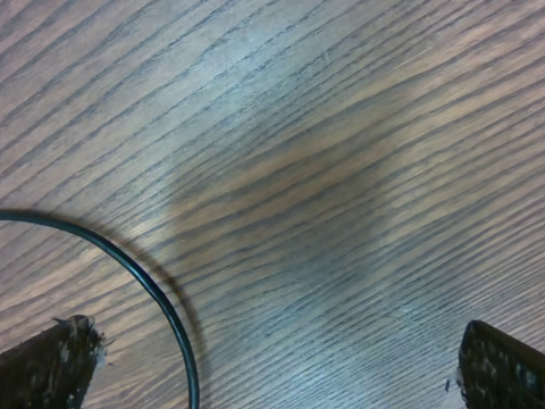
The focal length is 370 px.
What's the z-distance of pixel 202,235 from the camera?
Around 18.0 centimetres.
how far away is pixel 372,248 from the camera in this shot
Roughly 17.9 centimetres from the viewpoint.
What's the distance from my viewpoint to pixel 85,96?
16.9 centimetres or so.
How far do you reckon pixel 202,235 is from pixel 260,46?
Looks like 9.2 centimetres.
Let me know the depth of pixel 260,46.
Close to 16.3 centimetres.
